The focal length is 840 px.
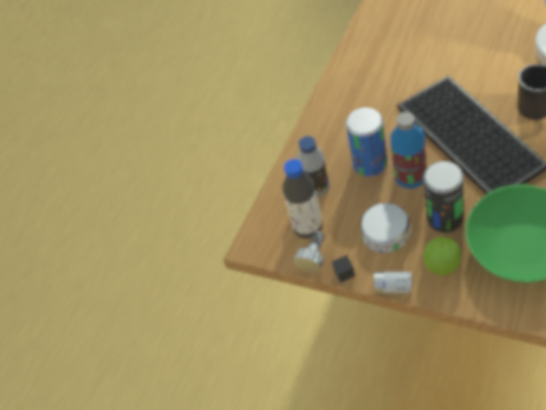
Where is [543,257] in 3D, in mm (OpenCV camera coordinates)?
(449, 91, 1376)

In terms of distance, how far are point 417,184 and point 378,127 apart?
13.5 cm

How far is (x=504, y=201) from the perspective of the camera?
1.43 metres

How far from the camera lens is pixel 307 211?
4.715ft

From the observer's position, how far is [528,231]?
4.630 feet

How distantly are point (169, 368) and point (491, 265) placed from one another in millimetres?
997

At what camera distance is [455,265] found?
136.6 centimetres

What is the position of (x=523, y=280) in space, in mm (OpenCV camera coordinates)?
(394, 124, 1312)

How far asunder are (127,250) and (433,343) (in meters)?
0.86

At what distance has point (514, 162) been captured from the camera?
4.882 feet

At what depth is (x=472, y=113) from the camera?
1576 millimetres

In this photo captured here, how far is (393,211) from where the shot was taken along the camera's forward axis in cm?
145.3

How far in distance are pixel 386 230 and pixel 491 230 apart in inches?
7.10

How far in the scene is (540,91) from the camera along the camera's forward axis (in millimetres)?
1498
